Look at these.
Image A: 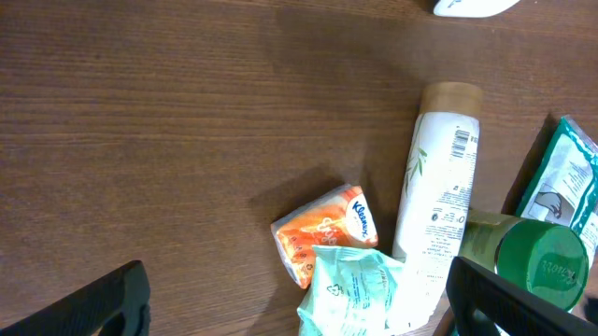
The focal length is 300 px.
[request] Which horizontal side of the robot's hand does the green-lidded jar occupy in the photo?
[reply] right
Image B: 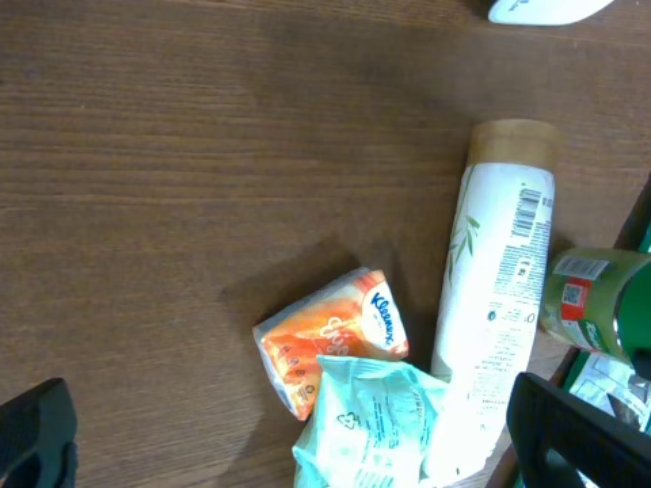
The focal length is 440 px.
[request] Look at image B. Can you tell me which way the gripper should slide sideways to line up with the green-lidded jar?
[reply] right
